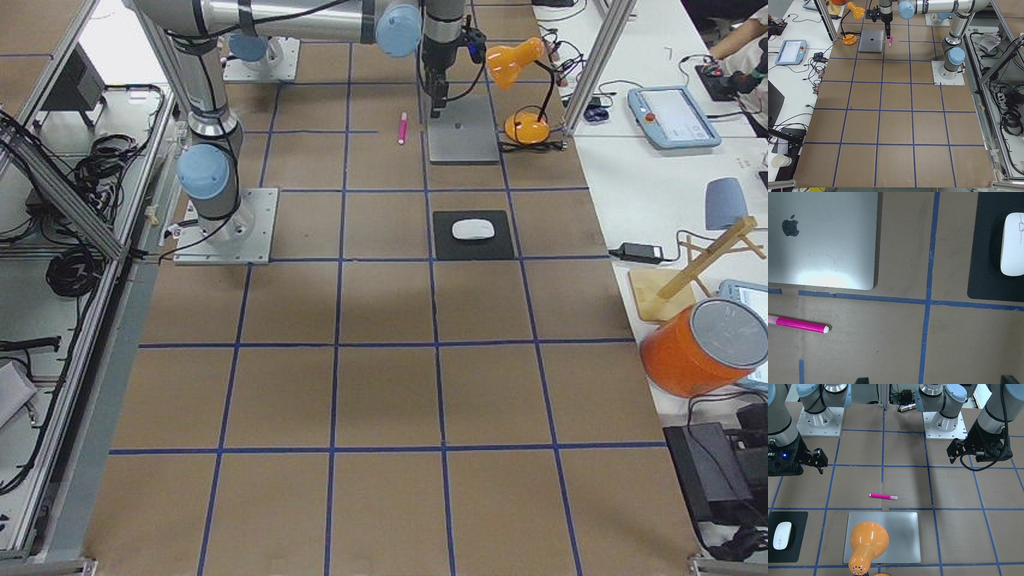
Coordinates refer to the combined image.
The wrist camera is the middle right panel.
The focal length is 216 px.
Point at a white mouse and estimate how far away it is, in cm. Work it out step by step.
Position in the image: (1018, 243)
Edges: (1015, 276), (1021, 212)
Size in pixels = √((1021 − 1015)² + (276 − 212)²) = 64 px
True size ≈ 11.3 cm
Distance = focal length × true size / size in pixels = 216 × 11.3 / 64 = 38.1 cm
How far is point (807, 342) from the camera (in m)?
0.434
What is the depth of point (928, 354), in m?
0.443
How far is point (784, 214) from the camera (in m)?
0.378
